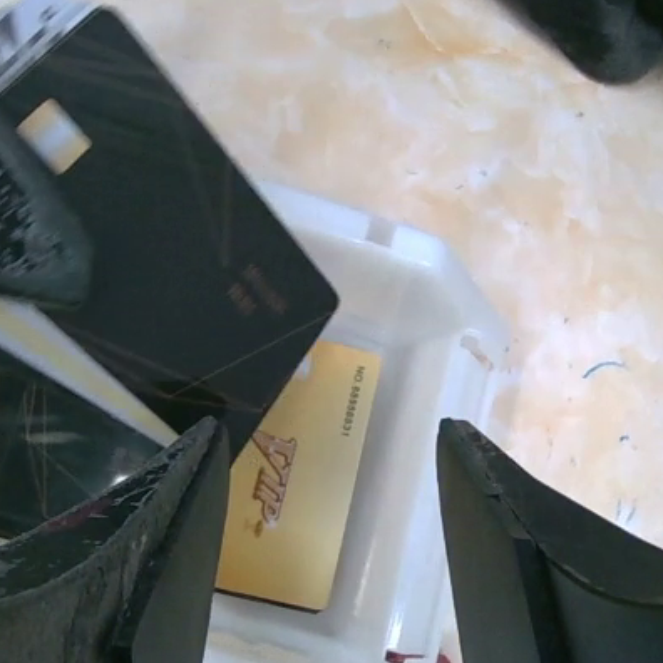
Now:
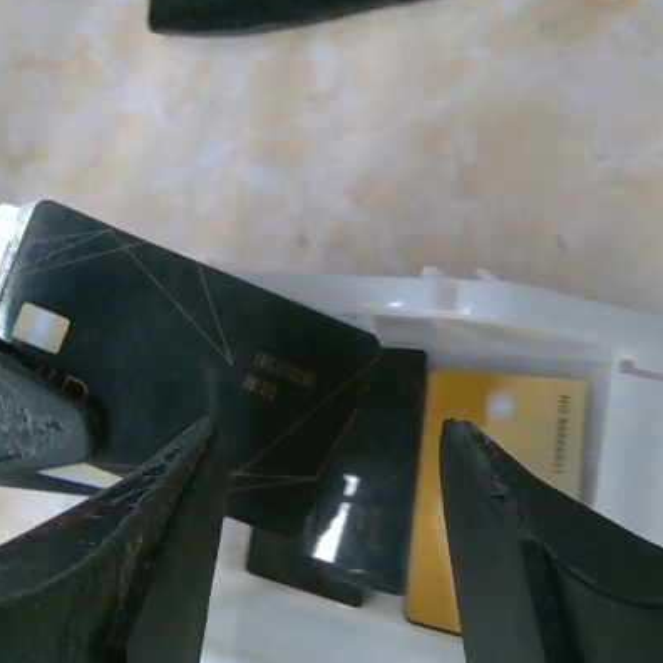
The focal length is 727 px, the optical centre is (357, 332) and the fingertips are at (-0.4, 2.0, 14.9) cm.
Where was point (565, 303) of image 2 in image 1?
[460, 274]
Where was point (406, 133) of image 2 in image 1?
[231, 76]
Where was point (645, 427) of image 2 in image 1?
[462, 403]
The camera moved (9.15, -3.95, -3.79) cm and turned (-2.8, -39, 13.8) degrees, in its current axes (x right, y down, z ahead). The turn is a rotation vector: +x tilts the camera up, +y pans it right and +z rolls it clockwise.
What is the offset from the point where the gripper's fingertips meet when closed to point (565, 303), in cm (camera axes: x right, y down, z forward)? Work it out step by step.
Match in image 1: (460, 274)
Lens distortion: small
Without the rotation = (460, 274) rotated by (2.8, 39, -13.8) degrees = (1099, 90)
Parallax in x = 1099 − 565 = 534 px
Pixels from centre = 1099 − 357 = 742 px
Depth = (focal length × move right − pixels from centre × move ahead) ÷ parallax = (727 × 9.15 − 742 × (-3.79)) ÷ 534 = (6652.05 − (-2812.18)) ÷ 534 = 9464.23 ÷ 534 = 17.7 cm
Right of the camera = (x − centre x) × depth ÷ focal length = (565 − 357) × 17.7 ÷ 727 = 5.1 cm
Down from the camera = (y − centre y) × depth ÷ focal length = (303 − 332) × 17.7 ÷ 727 = -0.7 cm
Offset = (right, down, depth) − fingertips = (5.1, -0.7, 17.7) − (-0.4, 2.0, 14.9) = (5.5, -2.7, 2.8) cm
Between the fingers? no
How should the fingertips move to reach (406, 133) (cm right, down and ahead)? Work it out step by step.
Match in image 1: (231, 76)
Lens distortion: small
Without the rotation = (231, 76) rotated by (2.8, 39, -13.8) degrees = (684, -16)
Parallax in x = 684 − 406 = 278 px
Pixels from centre = 684 − 357 = 327 px
Depth = (focal length × move right − pixels from centre × move ahead) ÷ parallax = (727 × 9.15 − 327 × (-3.79)) ÷ 278 = (6652.05 − (-1239.33)) ÷ 278 = 7891.38 ÷ 278 = 28.4 cm
Right of the camera = (x − centre x) × depth ÷ focal length = (406 − 357) × 28.4 ÷ 727 = 1.9 cm
Down from the camera = (y − centre y) × depth ÷ focal length = (133 − 332) × 28.4 ÷ 727 = -7.8 cm
Offset = (right, down, depth) − fingertips = (1.9, -7.8, 28.4) − (-0.4, 2.0, 14.9) = (2.3, -9.8, 13.5) cm
Between the fingers? no
